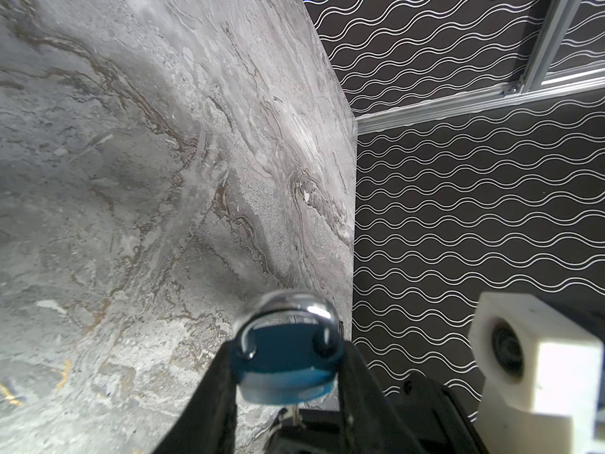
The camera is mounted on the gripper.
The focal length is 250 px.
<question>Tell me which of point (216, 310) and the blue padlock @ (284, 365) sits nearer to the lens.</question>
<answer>blue padlock @ (284, 365)</answer>
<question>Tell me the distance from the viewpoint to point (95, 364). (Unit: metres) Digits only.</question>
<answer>0.150</answer>
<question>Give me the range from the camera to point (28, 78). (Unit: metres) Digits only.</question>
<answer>0.120</answer>
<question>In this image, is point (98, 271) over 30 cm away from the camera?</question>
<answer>no</answer>
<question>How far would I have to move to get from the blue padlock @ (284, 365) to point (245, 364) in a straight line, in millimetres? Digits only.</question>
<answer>12</answer>
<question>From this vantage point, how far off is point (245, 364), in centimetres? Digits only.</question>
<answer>8.2</answer>
